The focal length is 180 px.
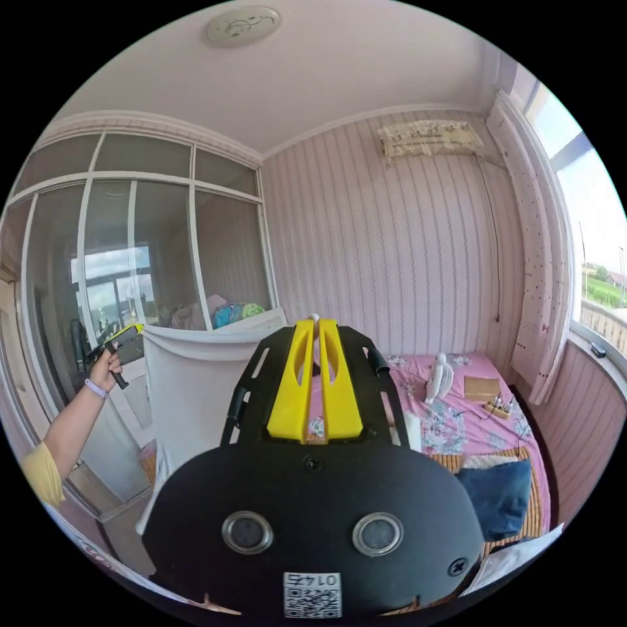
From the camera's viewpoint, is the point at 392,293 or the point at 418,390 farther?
the point at 392,293

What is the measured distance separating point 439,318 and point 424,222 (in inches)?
37.35

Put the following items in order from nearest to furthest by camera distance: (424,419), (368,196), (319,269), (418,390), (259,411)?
1. (259,411)
2. (424,419)
3. (418,390)
4. (368,196)
5. (319,269)

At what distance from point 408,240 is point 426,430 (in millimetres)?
1603

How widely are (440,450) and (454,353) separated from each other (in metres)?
1.202

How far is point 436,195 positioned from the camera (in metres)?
1.258

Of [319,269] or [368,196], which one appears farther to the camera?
[319,269]

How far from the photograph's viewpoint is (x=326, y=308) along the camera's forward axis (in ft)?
6.995

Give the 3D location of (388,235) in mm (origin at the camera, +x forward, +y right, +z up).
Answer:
(1607, 758, 826)

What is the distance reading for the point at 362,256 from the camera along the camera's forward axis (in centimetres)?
179.0

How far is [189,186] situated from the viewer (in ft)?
4.275

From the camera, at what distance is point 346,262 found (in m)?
1.888

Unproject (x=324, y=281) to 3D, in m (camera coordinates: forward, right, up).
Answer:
(2.061, 0.134, 0.432)

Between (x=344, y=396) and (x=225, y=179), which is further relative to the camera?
(x=225, y=179)

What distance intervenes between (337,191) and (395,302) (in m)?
1.362

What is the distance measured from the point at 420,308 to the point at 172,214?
8.585 feet

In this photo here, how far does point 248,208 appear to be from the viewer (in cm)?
206.5

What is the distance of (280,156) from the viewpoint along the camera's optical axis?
1886 mm

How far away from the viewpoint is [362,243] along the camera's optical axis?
5.756 feet

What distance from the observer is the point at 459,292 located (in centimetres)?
140.3

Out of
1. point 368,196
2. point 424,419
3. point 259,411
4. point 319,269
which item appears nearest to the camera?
point 259,411

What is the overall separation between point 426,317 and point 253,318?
1854 mm

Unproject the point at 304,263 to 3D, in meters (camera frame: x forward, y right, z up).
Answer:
(2.134, -0.104, 0.666)
